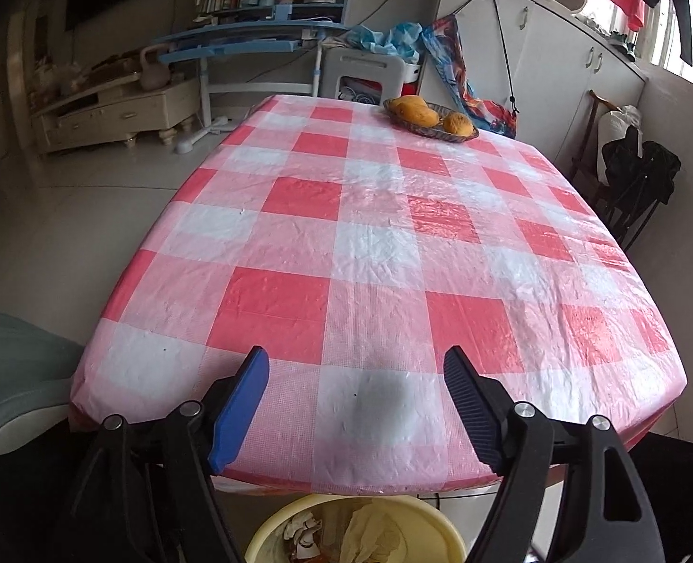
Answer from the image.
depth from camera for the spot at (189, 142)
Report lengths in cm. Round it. Approximately 114 centimeters
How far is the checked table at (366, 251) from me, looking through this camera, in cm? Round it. Approximately 19 centimeters
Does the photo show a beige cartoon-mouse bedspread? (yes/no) No
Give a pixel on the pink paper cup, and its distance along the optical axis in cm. This image doesn't seem to have a pink paper cup in it.
